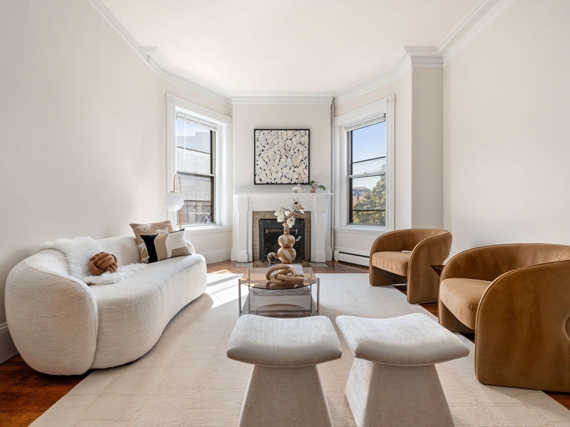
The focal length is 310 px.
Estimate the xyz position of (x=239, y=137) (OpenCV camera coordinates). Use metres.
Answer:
(-0.82, -1.37, 5.49)

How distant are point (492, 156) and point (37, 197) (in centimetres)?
415

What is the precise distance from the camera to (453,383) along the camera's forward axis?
174cm

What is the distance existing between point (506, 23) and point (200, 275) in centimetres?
392

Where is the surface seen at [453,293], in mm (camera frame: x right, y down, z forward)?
(1098, 523, 2005)

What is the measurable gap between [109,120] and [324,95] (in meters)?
3.55

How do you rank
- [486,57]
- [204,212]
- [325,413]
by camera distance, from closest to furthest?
[325,413] < [486,57] < [204,212]

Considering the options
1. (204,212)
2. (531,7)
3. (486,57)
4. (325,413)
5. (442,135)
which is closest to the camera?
(325,413)

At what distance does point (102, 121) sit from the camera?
315 cm

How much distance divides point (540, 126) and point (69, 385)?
3876mm

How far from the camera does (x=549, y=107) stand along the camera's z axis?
249 cm

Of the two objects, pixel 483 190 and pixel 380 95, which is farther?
pixel 380 95

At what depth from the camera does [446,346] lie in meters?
1.27

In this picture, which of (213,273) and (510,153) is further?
(213,273)

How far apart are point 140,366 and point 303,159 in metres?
4.22

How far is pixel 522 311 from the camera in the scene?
5.39 feet

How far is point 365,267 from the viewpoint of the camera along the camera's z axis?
16.2ft

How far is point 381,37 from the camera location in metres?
3.73

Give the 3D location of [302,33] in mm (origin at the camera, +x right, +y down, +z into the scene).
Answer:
(204, -2112, 3598)

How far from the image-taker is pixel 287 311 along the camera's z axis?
2.54 m

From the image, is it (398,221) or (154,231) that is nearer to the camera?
(154,231)

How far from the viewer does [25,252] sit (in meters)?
2.24

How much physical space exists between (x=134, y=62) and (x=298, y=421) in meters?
4.18
